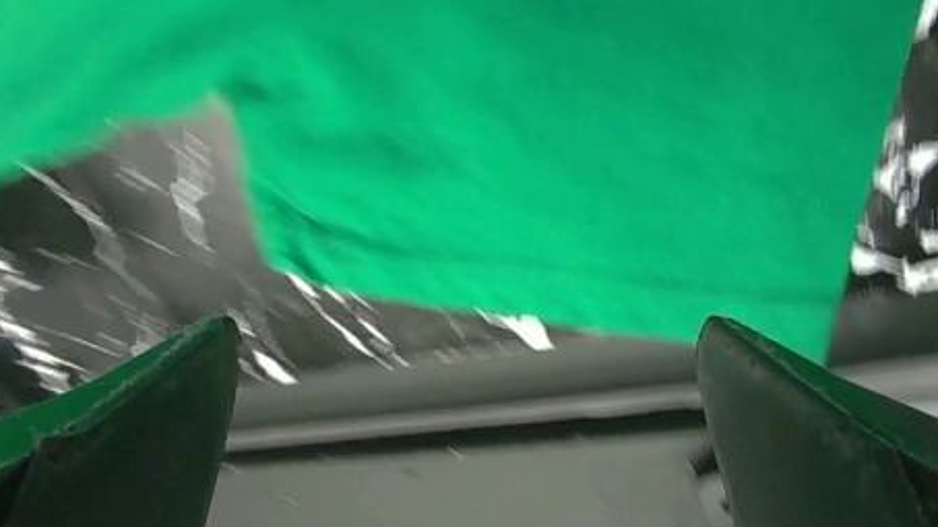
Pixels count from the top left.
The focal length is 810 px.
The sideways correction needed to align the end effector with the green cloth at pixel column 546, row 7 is 0.8 inches to the right.
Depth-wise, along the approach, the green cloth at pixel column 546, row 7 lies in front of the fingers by 3.5 inches.
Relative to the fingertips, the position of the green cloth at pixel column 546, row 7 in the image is higher.
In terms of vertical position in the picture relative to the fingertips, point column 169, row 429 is further down.
